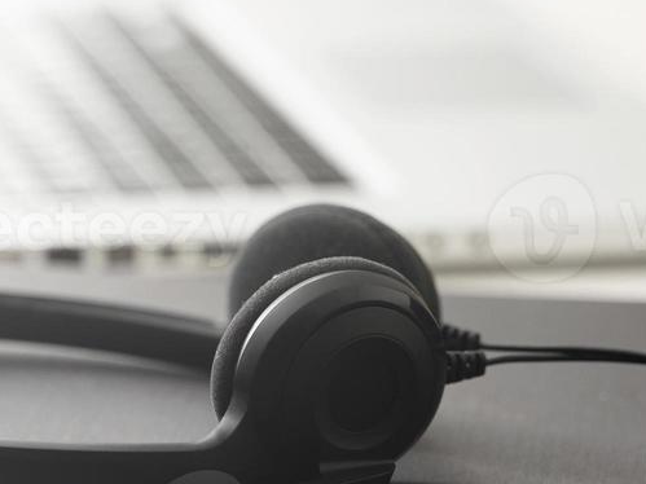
> Camera distance of the headset ear cup at (324, 246)?
(a) 0.390 metres
(b) 0.628 metres
(b) 0.628 metres
> How much is the distance from the headset ear cup at (324, 246) to the laptop keyboard at (111, 109)?
(a) 0.277 metres
(b) 0.536 metres
(c) 0.143 metres
(a) 0.277 metres
> Range to the laptop keyboard?
(a) 0.523 metres
(b) 0.894 metres
(b) 0.894 metres
